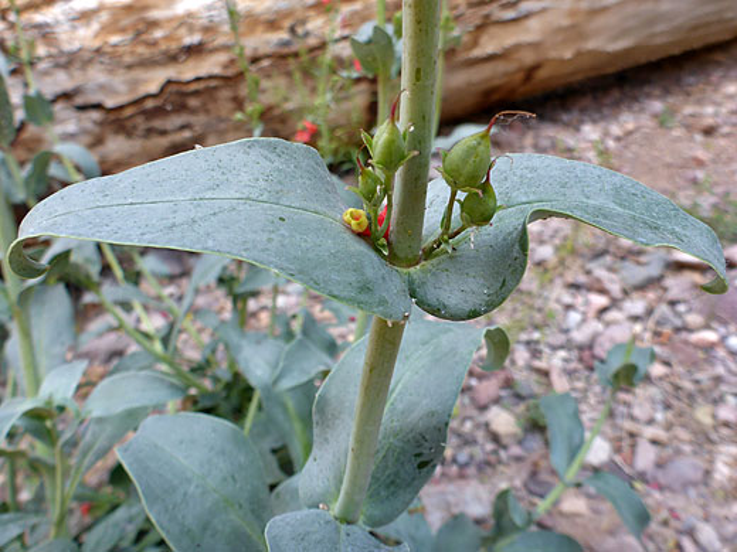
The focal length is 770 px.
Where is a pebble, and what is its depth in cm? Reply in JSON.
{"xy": [681, 473], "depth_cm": 34.0}
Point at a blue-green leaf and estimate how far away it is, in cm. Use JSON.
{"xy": [230, 218], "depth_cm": 14.8}
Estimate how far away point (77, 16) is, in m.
0.493
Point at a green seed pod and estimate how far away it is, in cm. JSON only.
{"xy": [468, 162], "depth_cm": 14.6}
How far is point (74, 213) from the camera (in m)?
0.143
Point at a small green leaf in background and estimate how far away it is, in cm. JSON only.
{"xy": [132, 392], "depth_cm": 26.2}
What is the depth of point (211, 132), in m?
0.544
